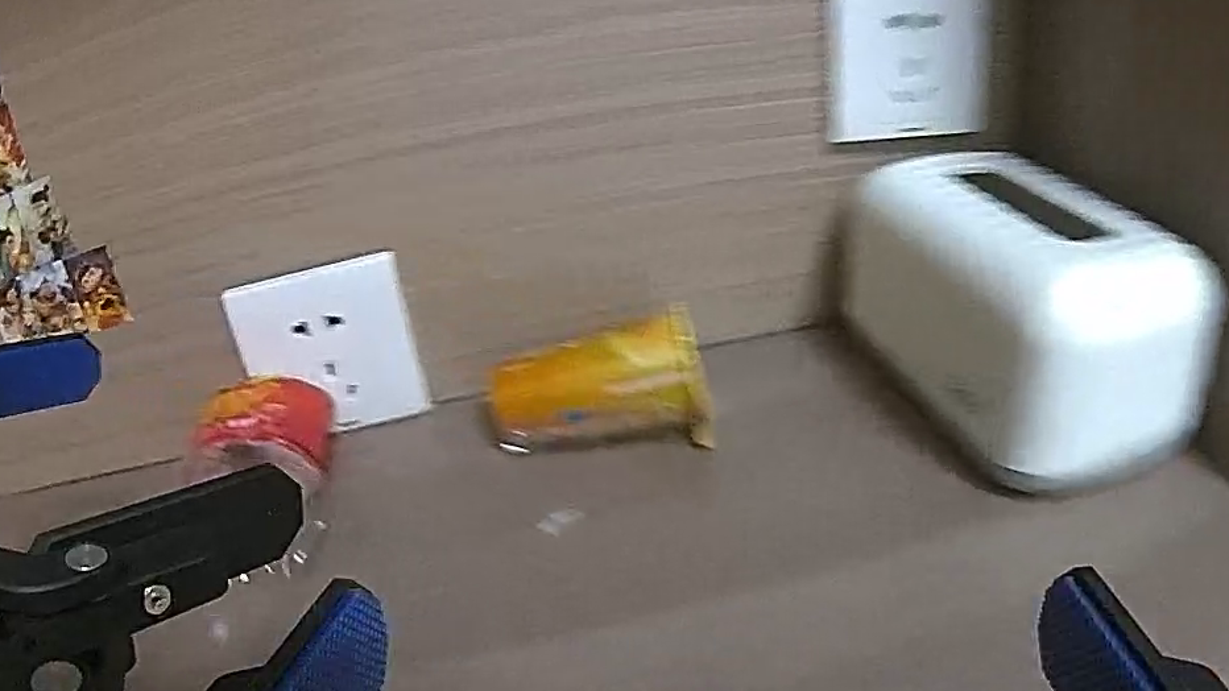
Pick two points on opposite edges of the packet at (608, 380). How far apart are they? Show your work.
Real size ≈ 9.4 cm
Edges: (485, 382), (705, 379)
Apparent size = √((705 - 485)² + (382 - 379)²) = 220 px
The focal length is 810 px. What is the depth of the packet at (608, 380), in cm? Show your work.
Depth = focal length · real size / apparent size = 810 · 9.4 / 220 = 34.6 cm
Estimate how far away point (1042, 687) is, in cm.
22.8
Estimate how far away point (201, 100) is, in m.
0.282
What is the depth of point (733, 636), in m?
0.259
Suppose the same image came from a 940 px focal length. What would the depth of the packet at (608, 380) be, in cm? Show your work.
Depth = focal length · real size / apparent size = 940 · 9.4 / 220 = 40.2 cm
